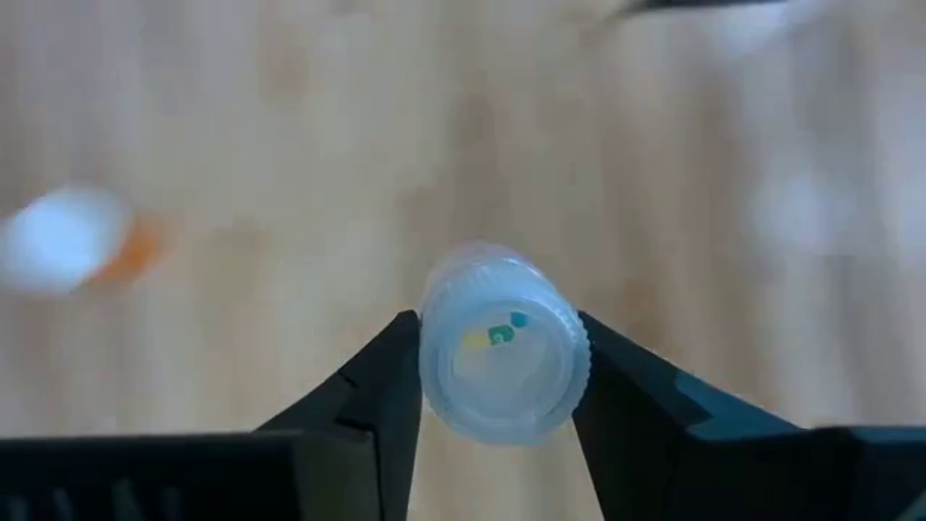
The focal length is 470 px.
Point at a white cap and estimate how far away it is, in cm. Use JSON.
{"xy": [62, 238], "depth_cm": 23.7}
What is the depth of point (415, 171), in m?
0.33
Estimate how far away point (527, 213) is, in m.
0.34
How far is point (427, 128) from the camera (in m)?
0.33
